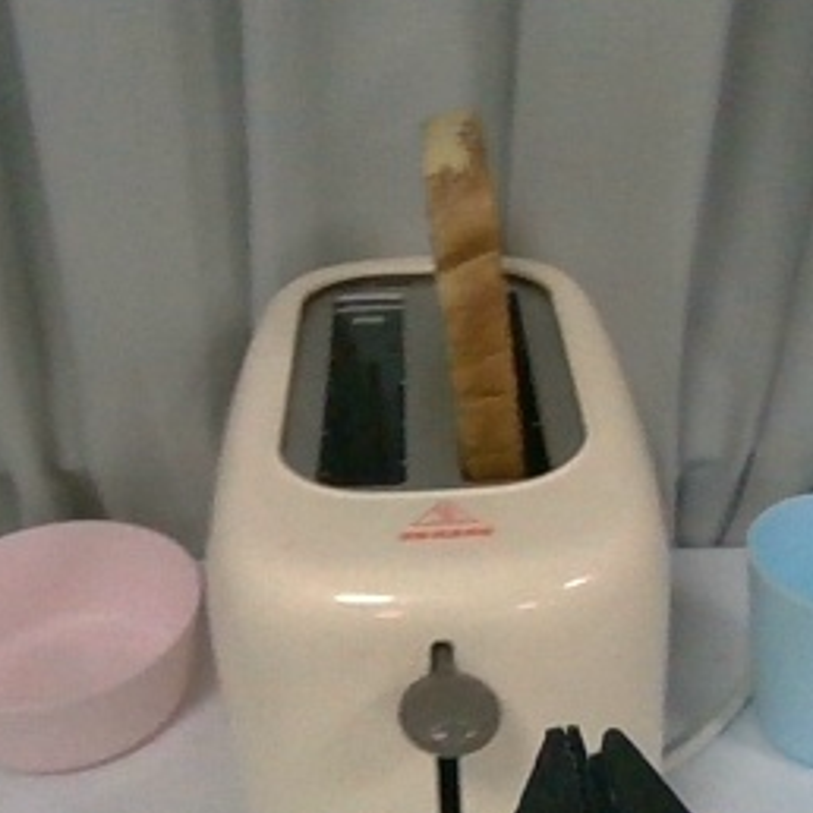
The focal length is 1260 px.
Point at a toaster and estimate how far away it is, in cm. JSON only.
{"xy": [433, 616], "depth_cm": 30.9}
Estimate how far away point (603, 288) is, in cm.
48.1
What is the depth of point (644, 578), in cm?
32.6
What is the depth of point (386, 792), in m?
0.331
